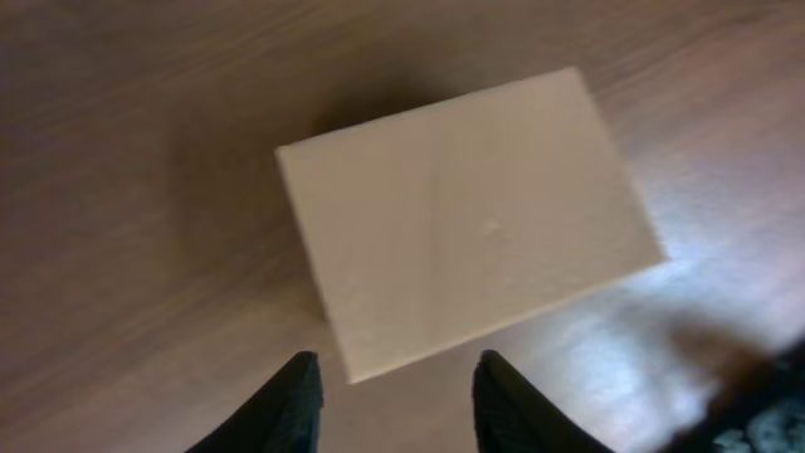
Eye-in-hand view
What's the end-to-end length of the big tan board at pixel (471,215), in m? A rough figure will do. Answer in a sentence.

The longest side of the big tan board at pixel (471,215) is approximately 0.20 m.

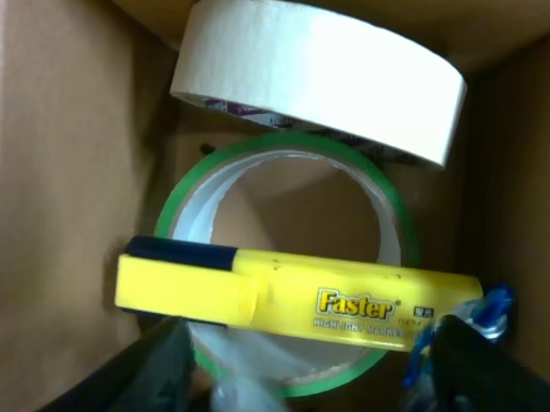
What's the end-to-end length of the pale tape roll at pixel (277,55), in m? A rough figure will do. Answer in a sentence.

The longest side of the pale tape roll at pixel (277,55) is approximately 0.08 m.

